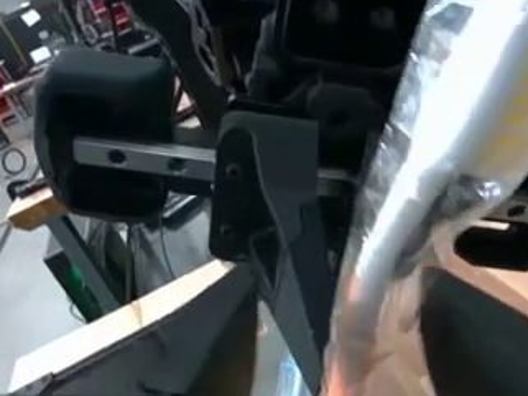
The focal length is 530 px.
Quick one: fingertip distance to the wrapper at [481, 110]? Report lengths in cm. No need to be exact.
~5 centimetres.
